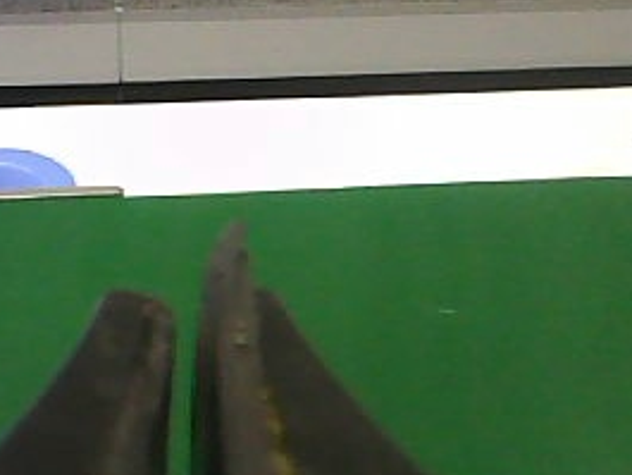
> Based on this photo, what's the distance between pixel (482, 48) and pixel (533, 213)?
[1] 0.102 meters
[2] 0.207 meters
[2] 0.207 meters
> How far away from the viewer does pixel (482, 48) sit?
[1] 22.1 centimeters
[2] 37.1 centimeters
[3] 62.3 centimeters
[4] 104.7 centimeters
[3] 62.3 centimeters
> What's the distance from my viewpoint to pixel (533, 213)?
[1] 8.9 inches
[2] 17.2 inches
[2] 17.2 inches
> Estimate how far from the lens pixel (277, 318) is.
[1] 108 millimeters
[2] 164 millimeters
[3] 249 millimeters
[1] 108 millimeters
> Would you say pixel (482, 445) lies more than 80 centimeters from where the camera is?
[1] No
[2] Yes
[1] No
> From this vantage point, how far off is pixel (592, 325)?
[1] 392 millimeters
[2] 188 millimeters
[1] 392 millimeters
